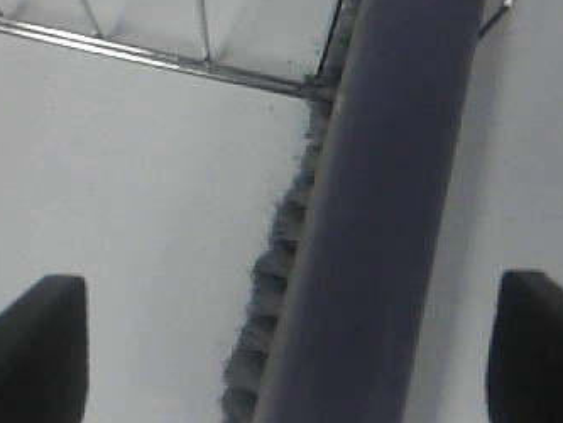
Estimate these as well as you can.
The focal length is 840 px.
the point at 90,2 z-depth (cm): 29.2
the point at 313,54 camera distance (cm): 29.3
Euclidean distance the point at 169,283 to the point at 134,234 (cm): 2.0
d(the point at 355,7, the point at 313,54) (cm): 2.2
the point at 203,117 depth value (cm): 29.2
